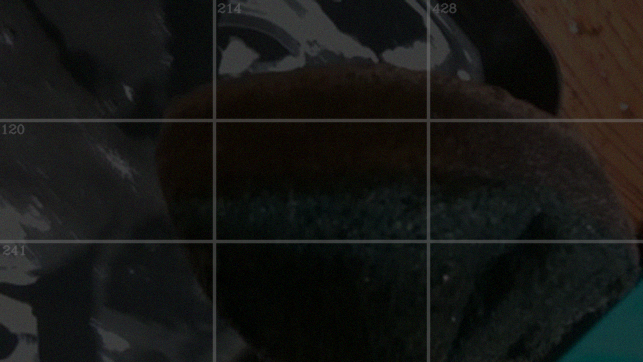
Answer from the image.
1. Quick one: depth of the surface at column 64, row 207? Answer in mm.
around 185 millimeters
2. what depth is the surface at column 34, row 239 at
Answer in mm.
around 186 millimeters
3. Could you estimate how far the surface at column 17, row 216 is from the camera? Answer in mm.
around 182 millimeters
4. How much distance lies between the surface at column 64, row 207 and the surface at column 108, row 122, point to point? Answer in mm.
around 29 millimeters
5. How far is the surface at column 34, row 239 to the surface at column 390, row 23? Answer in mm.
around 125 millimeters
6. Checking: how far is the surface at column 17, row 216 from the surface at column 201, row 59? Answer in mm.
around 70 millimeters
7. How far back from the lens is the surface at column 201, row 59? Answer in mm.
around 179 millimeters
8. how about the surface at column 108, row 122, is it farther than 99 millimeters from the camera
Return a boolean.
true
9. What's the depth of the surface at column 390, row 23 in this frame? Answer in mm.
around 190 millimeters
